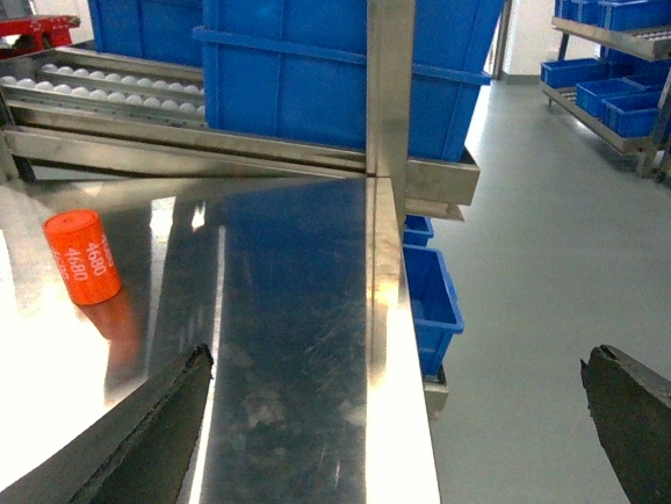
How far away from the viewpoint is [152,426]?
82 mm

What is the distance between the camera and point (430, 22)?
707mm

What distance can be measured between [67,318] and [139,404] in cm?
43.3

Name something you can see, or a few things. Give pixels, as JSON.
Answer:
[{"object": "shelf rack", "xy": [623, 47]}]

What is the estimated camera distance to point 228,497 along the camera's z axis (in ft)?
0.96

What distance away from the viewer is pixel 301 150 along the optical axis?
2.572 feet

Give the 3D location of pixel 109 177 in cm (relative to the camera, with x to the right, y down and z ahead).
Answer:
(-38.1, -12.7, 79.5)

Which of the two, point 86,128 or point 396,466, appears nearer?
point 396,466

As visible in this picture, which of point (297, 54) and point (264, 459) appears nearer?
point (264, 459)

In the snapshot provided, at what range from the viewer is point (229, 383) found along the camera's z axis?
0.38 metres

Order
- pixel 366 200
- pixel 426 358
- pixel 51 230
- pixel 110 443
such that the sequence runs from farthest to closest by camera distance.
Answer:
pixel 426 358 → pixel 366 200 → pixel 51 230 → pixel 110 443

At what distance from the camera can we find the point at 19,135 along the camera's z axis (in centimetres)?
75.0

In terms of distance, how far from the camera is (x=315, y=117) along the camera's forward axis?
2.630ft

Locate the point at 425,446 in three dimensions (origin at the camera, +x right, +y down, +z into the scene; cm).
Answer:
(6.2, 13.5, 31.8)

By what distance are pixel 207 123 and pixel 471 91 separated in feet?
1.52

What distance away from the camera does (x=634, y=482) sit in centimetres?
8.2

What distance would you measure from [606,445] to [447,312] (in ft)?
3.58

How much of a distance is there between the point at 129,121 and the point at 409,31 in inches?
18.86
